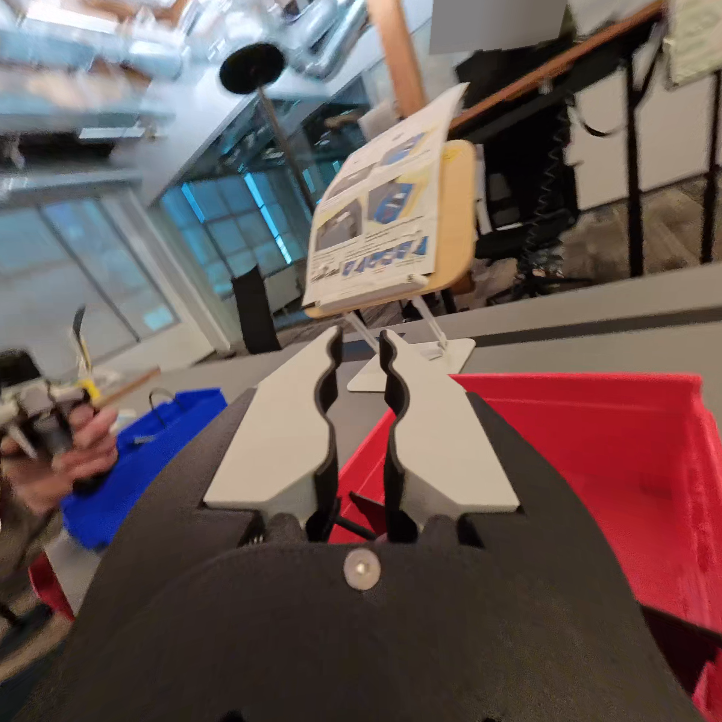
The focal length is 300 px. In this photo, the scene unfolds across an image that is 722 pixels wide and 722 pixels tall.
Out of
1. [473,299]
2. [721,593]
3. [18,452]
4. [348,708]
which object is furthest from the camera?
[473,299]

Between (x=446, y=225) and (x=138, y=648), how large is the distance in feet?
1.56

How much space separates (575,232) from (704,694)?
3956 millimetres

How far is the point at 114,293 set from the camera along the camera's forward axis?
458.5 centimetres

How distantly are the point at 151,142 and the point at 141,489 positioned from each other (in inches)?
197.28

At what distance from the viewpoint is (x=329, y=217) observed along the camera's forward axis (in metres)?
0.60

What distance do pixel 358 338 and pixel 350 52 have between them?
13.933ft

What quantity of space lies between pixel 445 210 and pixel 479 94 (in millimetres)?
1467

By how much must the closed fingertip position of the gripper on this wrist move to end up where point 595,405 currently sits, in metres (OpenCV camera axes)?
(0.180, 0.049, 0.081)

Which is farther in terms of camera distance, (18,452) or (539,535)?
(18,452)

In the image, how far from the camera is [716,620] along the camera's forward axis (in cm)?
12.6

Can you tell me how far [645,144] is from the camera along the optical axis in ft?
10.20

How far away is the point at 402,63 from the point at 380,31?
0.26 meters

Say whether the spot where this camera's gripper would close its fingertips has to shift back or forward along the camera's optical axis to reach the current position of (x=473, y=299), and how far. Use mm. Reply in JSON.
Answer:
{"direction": "forward", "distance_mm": 2541}

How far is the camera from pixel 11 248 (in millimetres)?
3820

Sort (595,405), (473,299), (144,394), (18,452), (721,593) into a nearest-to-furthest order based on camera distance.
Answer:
1. (721,593)
2. (595,405)
3. (18,452)
4. (144,394)
5. (473,299)

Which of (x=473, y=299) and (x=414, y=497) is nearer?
(x=414, y=497)

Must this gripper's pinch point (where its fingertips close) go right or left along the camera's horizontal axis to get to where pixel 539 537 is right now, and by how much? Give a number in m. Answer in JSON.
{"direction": "right", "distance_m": 0.034}

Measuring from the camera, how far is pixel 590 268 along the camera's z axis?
2279 millimetres

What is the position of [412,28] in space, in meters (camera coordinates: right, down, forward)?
(0.522, -3.387, 3.081)

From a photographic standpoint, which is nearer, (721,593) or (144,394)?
(721,593)

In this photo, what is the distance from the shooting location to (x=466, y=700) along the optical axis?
1.49 inches

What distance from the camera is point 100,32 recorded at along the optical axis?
2152mm

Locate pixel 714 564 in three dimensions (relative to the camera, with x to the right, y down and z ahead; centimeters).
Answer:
(15.7, 9.0, 13.4)

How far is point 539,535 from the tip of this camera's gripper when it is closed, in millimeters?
111

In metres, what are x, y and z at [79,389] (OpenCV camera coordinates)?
(-0.325, 0.033, 0.350)

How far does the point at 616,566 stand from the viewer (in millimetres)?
54
